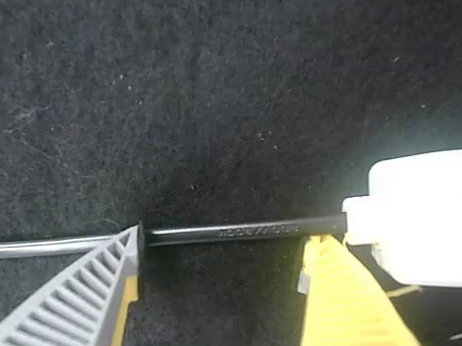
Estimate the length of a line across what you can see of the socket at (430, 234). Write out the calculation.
Real span: about 3.0 cm
Edge pixels: (430, 153), (430, 285)
Apparent span = 285 - 153 = 132 px
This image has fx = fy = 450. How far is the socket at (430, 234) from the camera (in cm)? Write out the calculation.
Distance = focal length * real span / apparent span = 450 * 3.0 / 132 = 10.2 cm
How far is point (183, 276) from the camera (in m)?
0.124
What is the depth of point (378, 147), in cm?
11.5
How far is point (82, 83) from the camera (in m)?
0.118
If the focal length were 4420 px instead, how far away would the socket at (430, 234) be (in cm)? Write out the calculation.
Distance = focal length * real span / apparent span = 4420 * 3.0 / 132 = 100.5 cm
